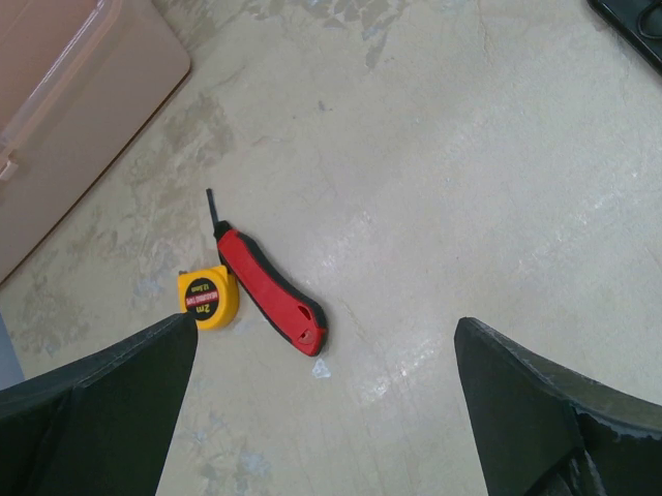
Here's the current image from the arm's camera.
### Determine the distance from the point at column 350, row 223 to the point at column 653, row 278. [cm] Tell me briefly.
The point at column 350, row 223 and the point at column 653, row 278 are 22.6 centimetres apart.

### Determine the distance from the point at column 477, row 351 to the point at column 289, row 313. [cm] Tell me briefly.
The point at column 477, row 351 and the point at column 289, row 313 are 26.9 centimetres apart.

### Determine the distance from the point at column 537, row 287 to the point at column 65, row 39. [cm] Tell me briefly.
The point at column 537, row 287 and the point at column 65, row 39 are 42.0 centimetres apart.

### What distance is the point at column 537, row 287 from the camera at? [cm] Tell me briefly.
The camera is separated from the point at column 537, row 287 by 32.0 centimetres.

